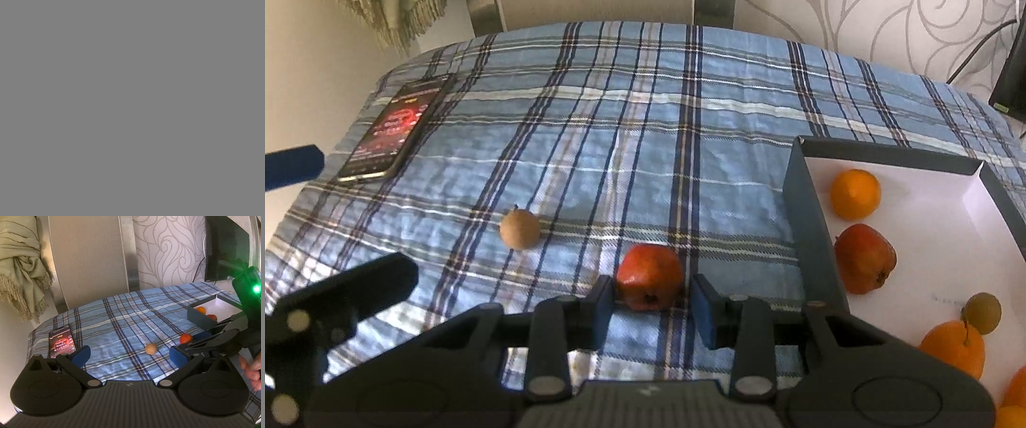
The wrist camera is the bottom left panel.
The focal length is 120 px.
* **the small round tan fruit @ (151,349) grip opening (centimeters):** 2.4
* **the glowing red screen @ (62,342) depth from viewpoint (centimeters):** 28.4
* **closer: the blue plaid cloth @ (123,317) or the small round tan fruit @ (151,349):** small round tan fruit
